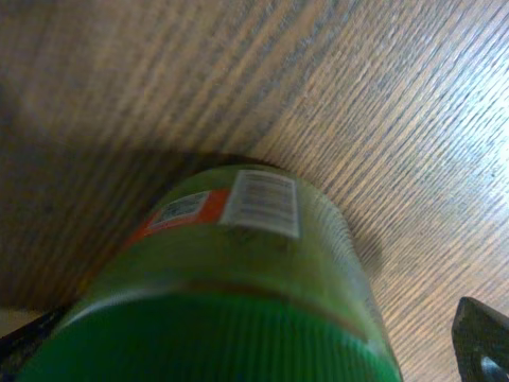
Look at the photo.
To aim the arm at the container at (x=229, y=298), jog it 0.6 centimetres to the left and 3.9 centimetres up.
Measured from the camera, the container is 4.6 centimetres away.
